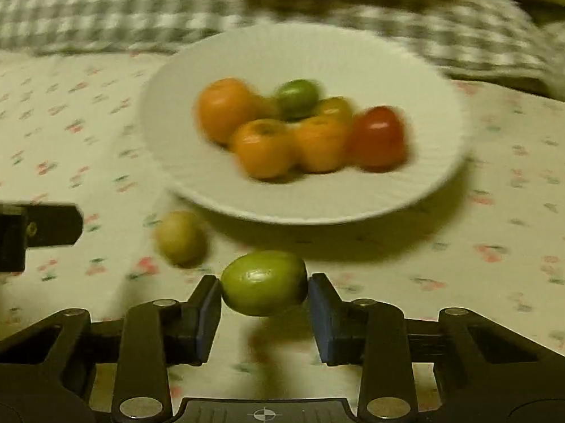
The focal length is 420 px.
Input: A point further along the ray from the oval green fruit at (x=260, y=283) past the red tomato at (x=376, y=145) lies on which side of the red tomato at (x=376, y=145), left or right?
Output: Right.
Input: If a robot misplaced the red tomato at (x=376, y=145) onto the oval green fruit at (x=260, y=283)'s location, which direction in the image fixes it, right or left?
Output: Right.
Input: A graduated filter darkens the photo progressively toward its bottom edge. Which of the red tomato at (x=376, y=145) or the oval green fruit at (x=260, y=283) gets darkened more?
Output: The oval green fruit.
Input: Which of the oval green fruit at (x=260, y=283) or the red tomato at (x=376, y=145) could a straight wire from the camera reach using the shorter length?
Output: The oval green fruit.
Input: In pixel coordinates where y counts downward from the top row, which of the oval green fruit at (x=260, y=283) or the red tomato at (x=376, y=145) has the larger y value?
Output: The oval green fruit.
